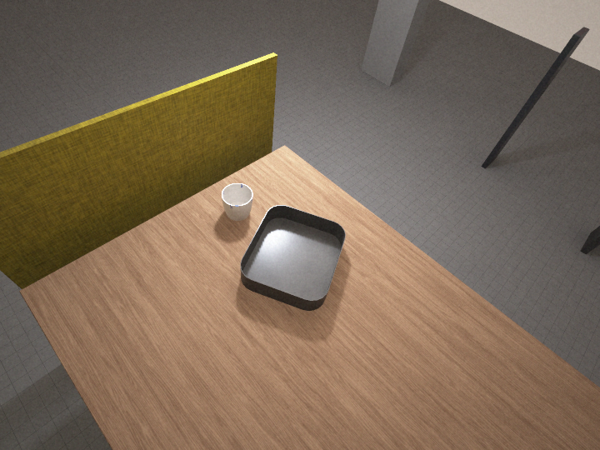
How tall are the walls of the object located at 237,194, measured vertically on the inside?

0.082 m

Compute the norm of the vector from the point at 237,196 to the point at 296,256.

0.300 m

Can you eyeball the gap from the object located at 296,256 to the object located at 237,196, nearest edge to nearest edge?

0.061 m

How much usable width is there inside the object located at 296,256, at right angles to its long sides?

0.263 m

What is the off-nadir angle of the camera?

38°

